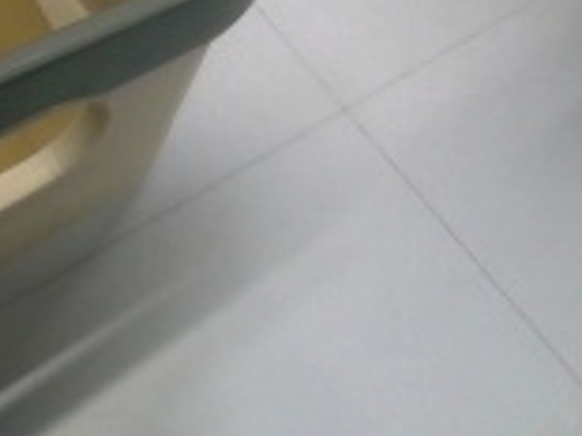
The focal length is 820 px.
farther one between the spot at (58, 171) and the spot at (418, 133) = The spot at (418, 133).
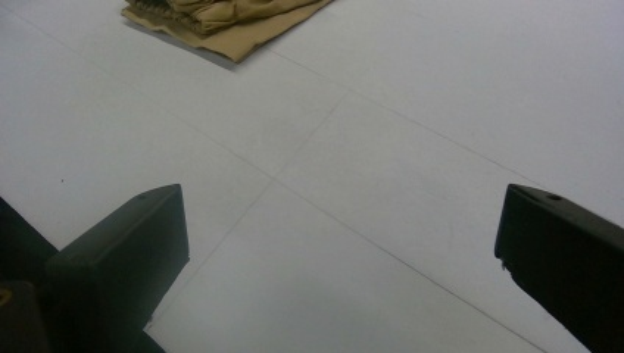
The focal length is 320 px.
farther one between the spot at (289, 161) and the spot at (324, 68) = The spot at (324, 68).
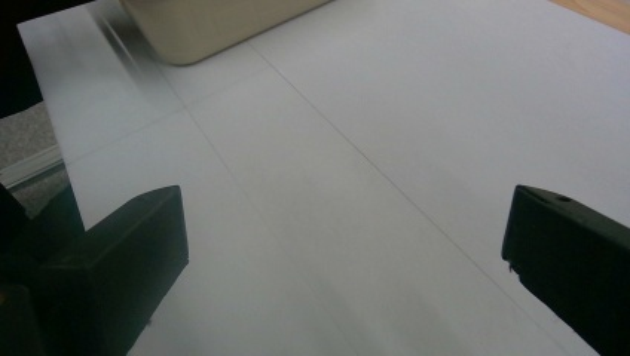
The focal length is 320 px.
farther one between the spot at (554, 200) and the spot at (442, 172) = The spot at (442, 172).
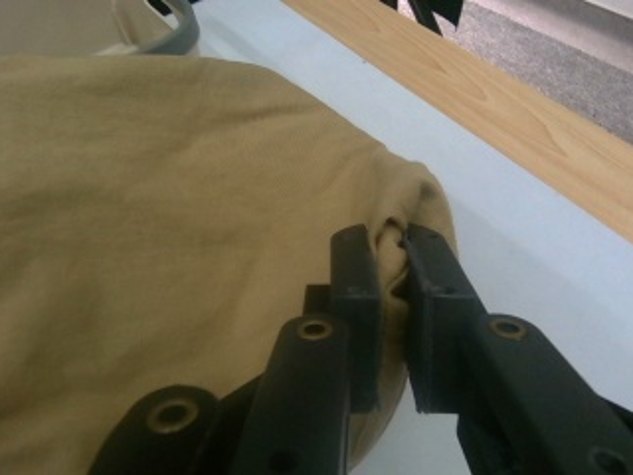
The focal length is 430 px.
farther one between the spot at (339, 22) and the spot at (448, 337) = The spot at (339, 22).
